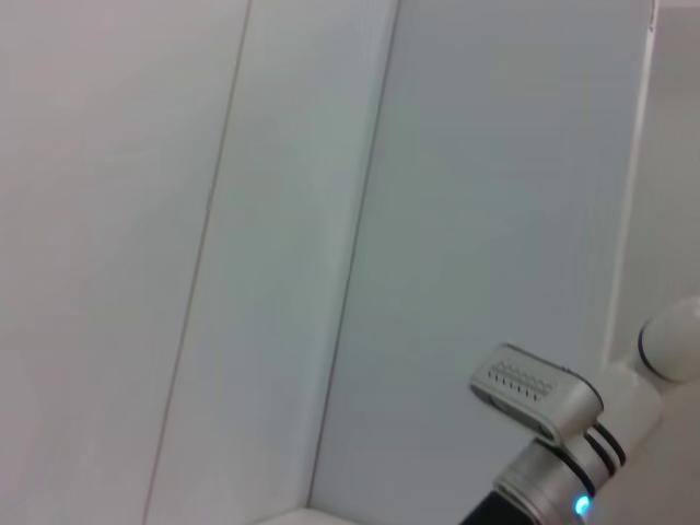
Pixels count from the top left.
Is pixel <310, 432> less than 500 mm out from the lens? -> No
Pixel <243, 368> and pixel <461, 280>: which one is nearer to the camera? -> Pixel <243, 368>
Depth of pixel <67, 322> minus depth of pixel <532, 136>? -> -425 mm
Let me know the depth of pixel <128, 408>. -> 638 mm
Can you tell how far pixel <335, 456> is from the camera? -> 1036 mm
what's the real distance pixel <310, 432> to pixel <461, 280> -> 326 mm
